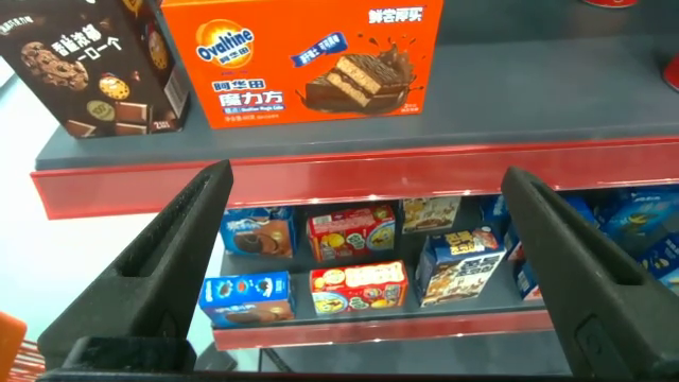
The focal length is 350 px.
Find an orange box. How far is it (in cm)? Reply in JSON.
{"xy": [291, 59], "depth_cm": 22.6}
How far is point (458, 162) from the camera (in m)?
0.249
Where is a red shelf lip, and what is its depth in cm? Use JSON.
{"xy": [451, 170], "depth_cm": 25.2}
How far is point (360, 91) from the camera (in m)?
0.248
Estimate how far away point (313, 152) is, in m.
0.253
